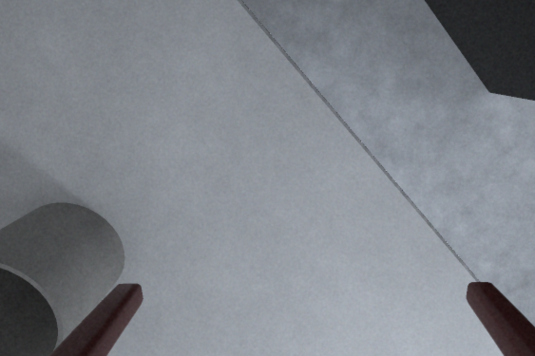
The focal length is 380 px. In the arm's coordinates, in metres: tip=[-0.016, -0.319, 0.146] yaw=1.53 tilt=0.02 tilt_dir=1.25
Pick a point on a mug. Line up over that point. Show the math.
Mug: pixel (61, 271)
Going straight down, the gripper lands at: (300, 155)
Gap right in the picture: about -0.145 m
Gap up in the picture: about -0.054 m
Picture right, in the arm's axes = (cos(yaw), sin(yaw)) = (cos(1.53), sin(1.53)) = (0.041, 0.999)
Picture up, in the arm's axes = (-sin(yaw), cos(yaw)) = (-0.999, 0.041)
Move = gap right * picture right + gap up * picture up = -0.145 * (0.041, 0.999) + (-0.054) * (-0.999, 0.041) = (0.048, -0.147) m
Target = tip + move = (-0.016, -0.319) + (0.048, -0.147) = (0.032, -0.466) m
Distance to move = sqrt(0.048^2 + (-0.147)^2) = 0.155 m
Lined up before moving (within 0.02 m)? 0.155 >= 0.02, so no
